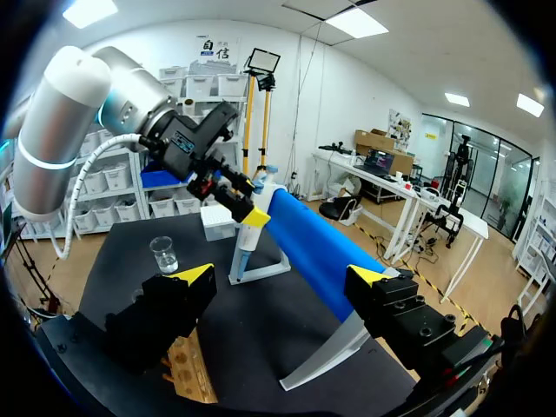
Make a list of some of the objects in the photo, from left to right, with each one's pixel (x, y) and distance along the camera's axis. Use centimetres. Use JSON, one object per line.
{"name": "white storage bin", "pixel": [128, 210], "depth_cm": 146.4}
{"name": "clear glass cup", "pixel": [162, 247], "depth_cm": 40.4}
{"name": "white storage bin", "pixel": [162, 202], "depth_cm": 167.8}
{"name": "white storage bin", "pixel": [173, 72], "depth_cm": 121.3}
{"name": "white storage bin", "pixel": [174, 86], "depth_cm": 128.6}
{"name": "white storage bin", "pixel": [187, 203], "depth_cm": 179.1}
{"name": "white storage bin", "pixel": [196, 86], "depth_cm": 135.5}
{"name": "white storage bin", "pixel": [218, 223], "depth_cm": 54.7}
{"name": "white storage bin", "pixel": [228, 85], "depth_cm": 145.2}
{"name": "blue roll", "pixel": [320, 253], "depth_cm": 18.3}
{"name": "black chair", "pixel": [340, 208], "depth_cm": 158.3}
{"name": "cardboard box", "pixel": [361, 137], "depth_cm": 279.2}
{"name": "black laptop", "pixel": [377, 162], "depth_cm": 185.5}
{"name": "white desk", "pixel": [400, 232], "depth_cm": 146.6}

